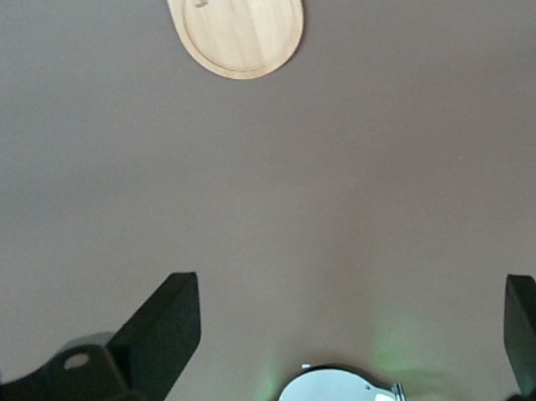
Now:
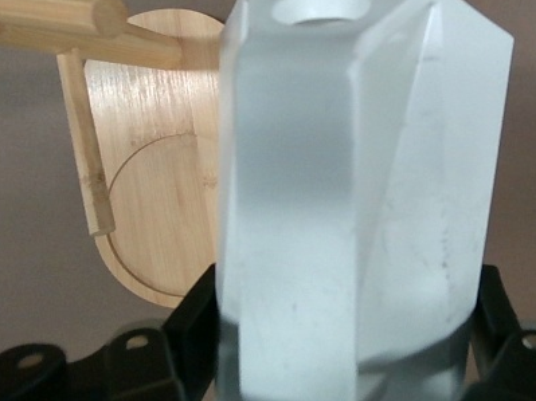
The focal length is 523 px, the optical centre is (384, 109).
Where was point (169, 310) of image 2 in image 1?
[236, 80]
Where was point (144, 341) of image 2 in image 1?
on the gripper
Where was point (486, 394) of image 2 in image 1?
on the gripper
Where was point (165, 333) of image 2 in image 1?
on the gripper
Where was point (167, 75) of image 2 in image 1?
out of view
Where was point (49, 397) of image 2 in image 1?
on the gripper
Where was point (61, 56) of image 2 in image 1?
out of view
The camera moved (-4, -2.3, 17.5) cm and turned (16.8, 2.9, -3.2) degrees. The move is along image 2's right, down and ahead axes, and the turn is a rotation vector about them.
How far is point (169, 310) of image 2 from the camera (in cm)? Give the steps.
In image 1: (236, 80)
Lens distortion: small
With the camera's turn undone = (236, 80) rotated by (-16.8, -2.9, 3.2) degrees = (200, 227)
Parallax in y = 227 - 310 = -83 px
Pixels from centre = 227 - 109 = 118 px
Depth = (focal length * move down - pixels from centre * move ahead) / parallax = (523 * (-2.3) - 118 * 17.5) / (-83) = (-1202.9 - 2065) / (-83) = -3267.9 / (-83) = 39.4 cm
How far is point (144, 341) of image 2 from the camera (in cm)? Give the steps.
In image 1: it moves with the camera, so can't triangulate
Estimated depth: about 11.0 cm
